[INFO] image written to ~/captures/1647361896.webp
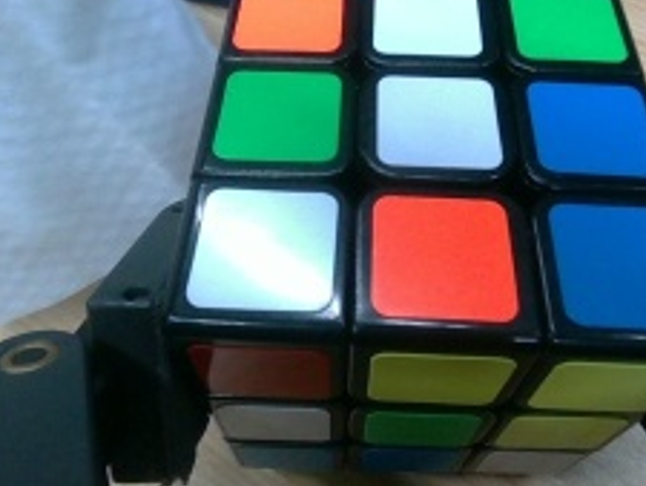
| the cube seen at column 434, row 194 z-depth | 6.2 centimetres |
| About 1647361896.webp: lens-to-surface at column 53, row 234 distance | 9.9 centimetres |
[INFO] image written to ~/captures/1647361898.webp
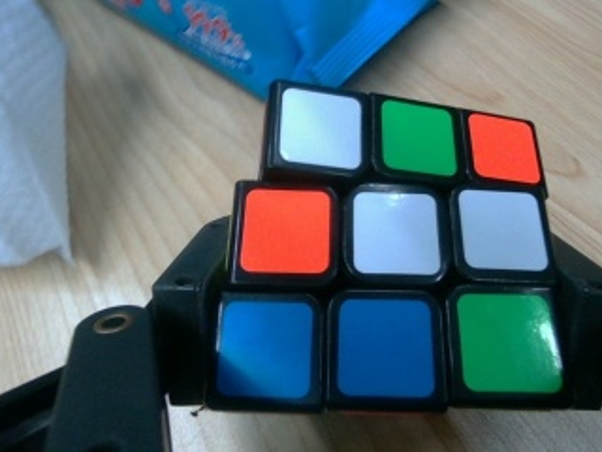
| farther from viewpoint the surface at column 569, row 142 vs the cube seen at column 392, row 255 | The surface at column 569, row 142 |
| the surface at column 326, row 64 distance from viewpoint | 13.2 centimetres |
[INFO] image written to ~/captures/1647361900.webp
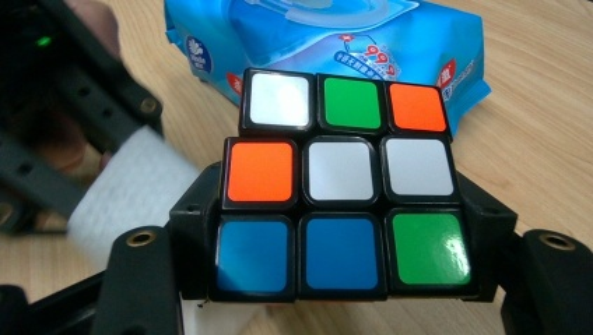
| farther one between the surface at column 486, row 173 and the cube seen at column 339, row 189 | The surface at column 486, row 173 |
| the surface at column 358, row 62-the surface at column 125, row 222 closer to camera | The surface at column 125, row 222 |
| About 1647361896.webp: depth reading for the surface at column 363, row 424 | 7.5 centimetres |
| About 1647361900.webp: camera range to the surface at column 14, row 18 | 9.6 centimetres |
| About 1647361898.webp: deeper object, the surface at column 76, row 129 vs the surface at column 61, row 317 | The surface at column 76, row 129 |
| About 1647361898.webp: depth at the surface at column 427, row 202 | 6.7 centimetres |
